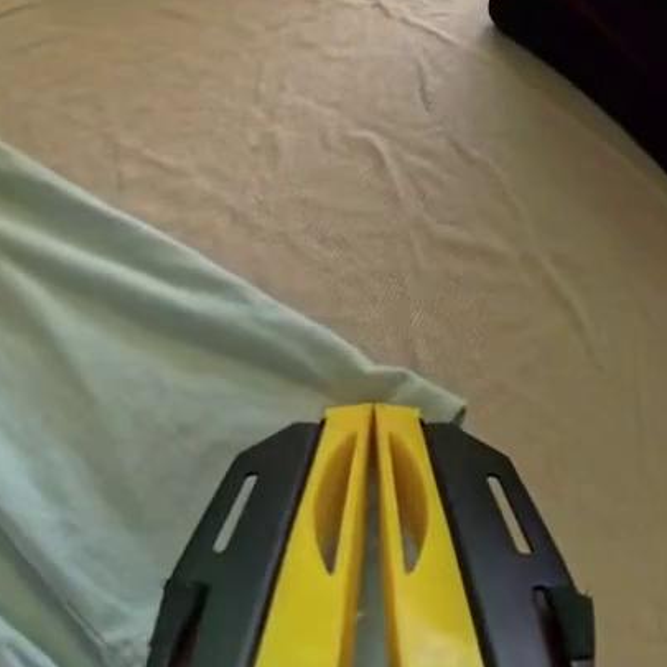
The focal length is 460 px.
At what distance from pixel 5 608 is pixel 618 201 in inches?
16.10

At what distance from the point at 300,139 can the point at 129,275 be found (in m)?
0.12

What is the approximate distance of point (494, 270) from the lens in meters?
0.23

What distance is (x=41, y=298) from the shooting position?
7.37 inches

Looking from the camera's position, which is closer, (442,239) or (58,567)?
(58,567)

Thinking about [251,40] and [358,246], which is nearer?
[358,246]

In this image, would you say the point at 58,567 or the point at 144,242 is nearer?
the point at 58,567

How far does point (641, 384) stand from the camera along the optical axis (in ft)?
0.75

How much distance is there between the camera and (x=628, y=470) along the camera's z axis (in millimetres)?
208

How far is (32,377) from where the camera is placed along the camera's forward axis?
0.17 meters

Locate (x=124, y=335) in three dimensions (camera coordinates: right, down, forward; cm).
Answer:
(-8.9, -0.2, 18.7)

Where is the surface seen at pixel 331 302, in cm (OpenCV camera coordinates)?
(-0.1, -1.4, 21.1)

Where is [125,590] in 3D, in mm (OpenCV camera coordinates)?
(-82, 95, 149)

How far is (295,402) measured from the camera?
18.7 centimetres

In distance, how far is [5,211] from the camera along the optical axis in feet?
0.66

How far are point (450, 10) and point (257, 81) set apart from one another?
0.19 meters

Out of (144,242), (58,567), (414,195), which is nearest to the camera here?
(58,567)

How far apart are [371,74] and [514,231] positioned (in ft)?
0.44

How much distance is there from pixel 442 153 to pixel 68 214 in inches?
7.96

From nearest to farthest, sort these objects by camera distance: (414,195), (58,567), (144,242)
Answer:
(58,567) → (144,242) → (414,195)

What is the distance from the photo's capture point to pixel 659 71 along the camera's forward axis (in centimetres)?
27.0

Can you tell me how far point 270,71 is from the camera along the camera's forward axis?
0.862 feet

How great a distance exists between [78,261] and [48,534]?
0.12 meters
